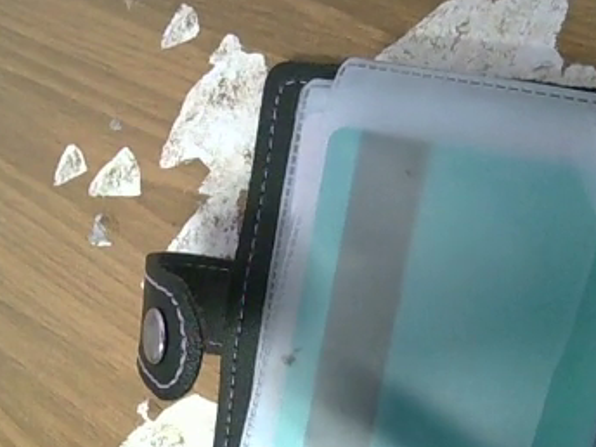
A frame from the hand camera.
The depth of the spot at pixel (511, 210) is 0.110 metres.
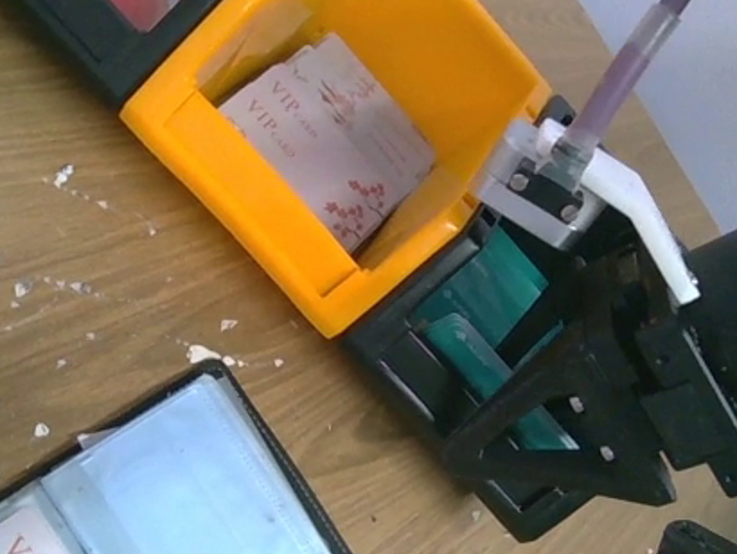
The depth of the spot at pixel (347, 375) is 0.312 metres.
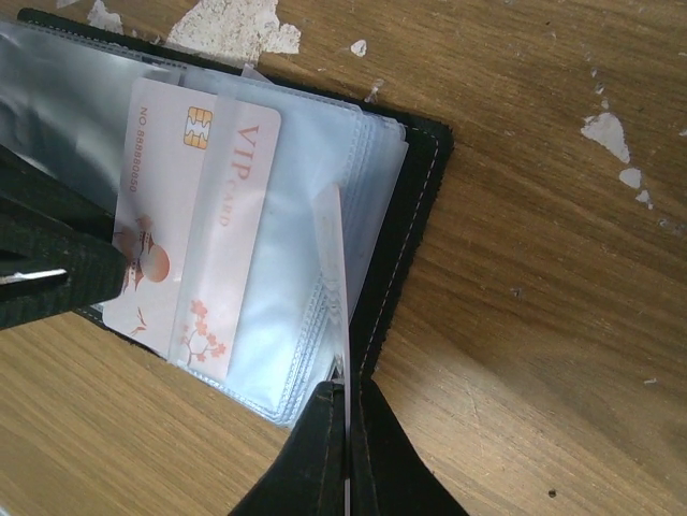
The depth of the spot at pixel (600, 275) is 0.106 metres.
